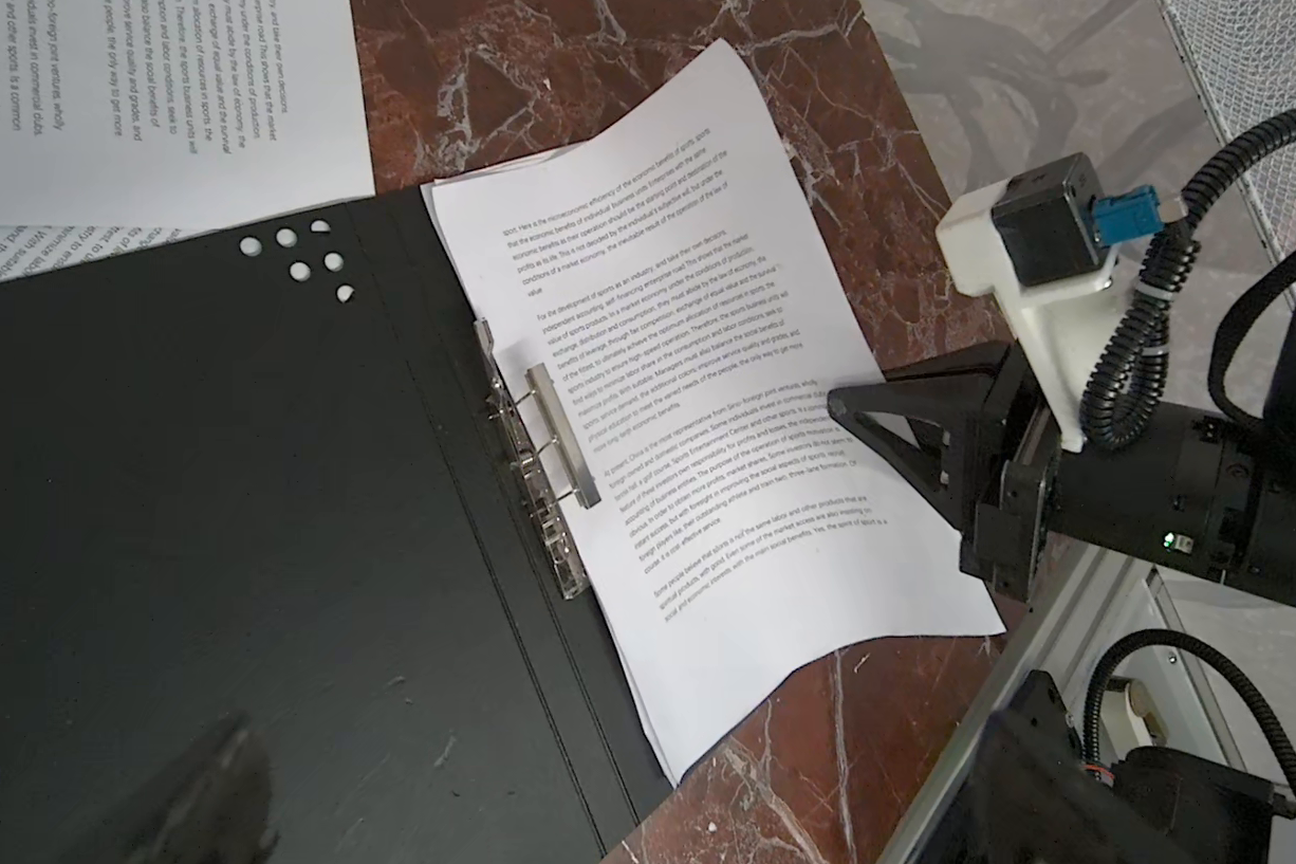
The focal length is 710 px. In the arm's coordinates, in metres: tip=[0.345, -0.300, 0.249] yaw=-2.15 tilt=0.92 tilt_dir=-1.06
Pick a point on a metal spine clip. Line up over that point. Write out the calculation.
Metal spine clip: pixel (528, 454)
Going straight down, the gripper lands at: (305, 655)
Error right in the picture: about 0.089 m
Error up in the picture: about 0.082 m
Picture right, in the arm's axes = (cos(yaw), sin(yaw)) = (cos(-2.15), sin(-2.15)) = (-0.547, -0.837)
Picture up, in the arm's axes = (-sin(yaw), cos(yaw)) = (0.837, -0.547)
Move = error right * picture right + error up * picture up = 0.089 * (-0.547, -0.837) + 0.082 * (0.837, -0.547) = (0.020, -0.119) m
New position = tip + move = (0.345, -0.300) + (0.020, -0.119) = (0.365, -0.419) m
Distance to move = sqrt(0.020^2 + (-0.119)^2) = 0.121 m
Lined up before moving (within 0.02 m)? 0.121 >= 0.02, so no
